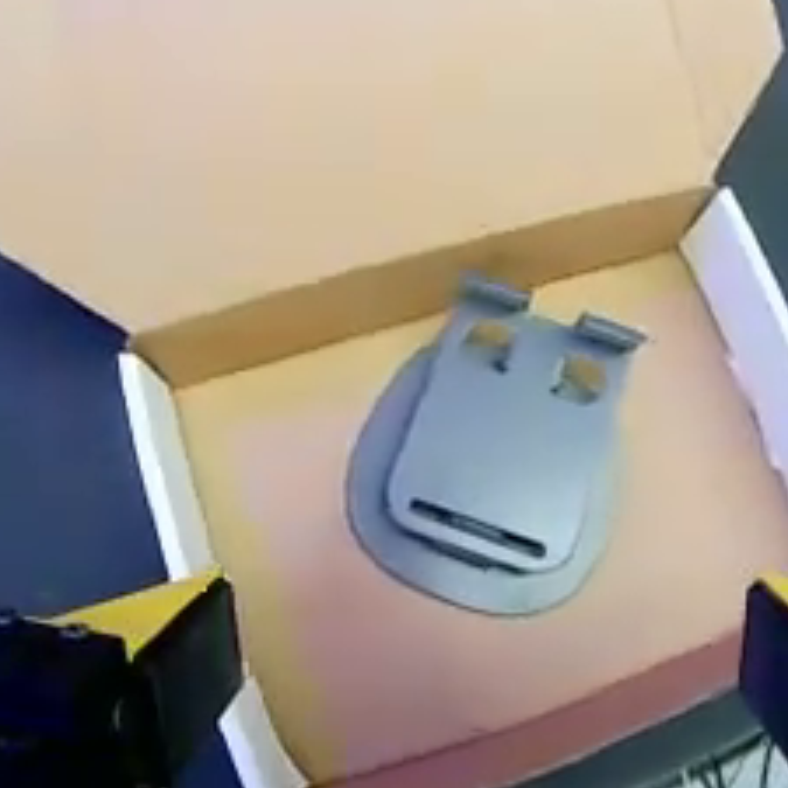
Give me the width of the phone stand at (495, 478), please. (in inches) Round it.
3 in
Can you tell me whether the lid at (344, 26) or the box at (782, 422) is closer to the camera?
the lid
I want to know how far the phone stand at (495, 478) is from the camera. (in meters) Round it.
0.21 m
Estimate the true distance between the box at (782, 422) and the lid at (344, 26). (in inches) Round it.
7 in
